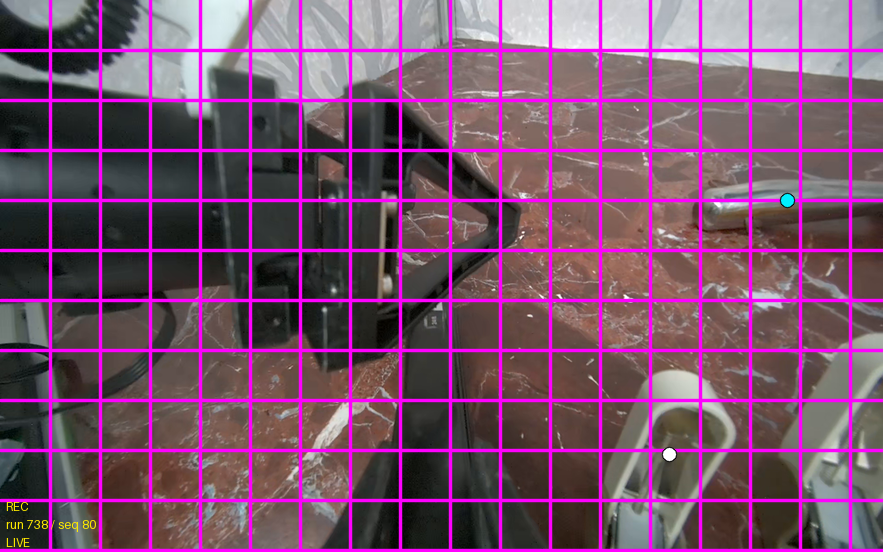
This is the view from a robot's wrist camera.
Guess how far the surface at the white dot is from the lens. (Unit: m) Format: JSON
{"result_m": 0.11}
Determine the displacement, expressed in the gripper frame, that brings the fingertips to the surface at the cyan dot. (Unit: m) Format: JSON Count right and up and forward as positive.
{"right_m": 0.24, "up_m": 0.04, "forward_m": 0.14}
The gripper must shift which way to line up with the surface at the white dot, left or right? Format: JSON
{"result": "right"}
